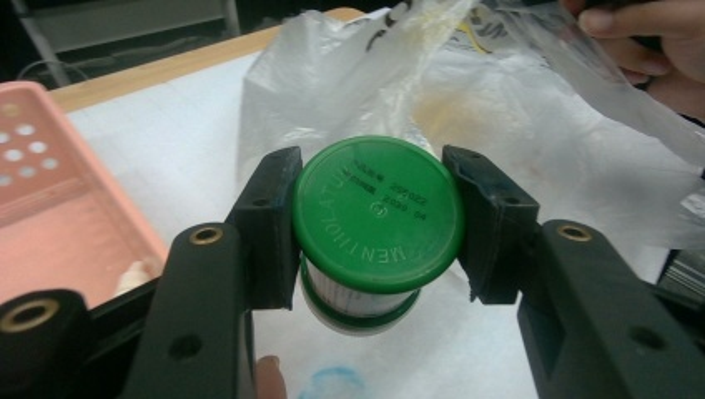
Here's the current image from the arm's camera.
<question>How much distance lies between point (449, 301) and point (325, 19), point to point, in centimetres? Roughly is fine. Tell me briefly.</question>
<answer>Going straight from point (449, 301) to point (325, 19) covers 36 cm.</answer>
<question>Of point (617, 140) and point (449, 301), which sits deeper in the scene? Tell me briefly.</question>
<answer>Comparing how far point (617, 140) and point (449, 301) are from the camera, the farther is point (617, 140).</answer>
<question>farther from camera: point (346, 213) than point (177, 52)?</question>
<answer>no</answer>
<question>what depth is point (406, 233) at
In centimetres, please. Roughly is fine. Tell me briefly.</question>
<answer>The range from the camera to point (406, 233) is 7 cm.</answer>
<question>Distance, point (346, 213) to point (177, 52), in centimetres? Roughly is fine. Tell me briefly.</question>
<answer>The distance of point (346, 213) from point (177, 52) is about 189 cm.</answer>
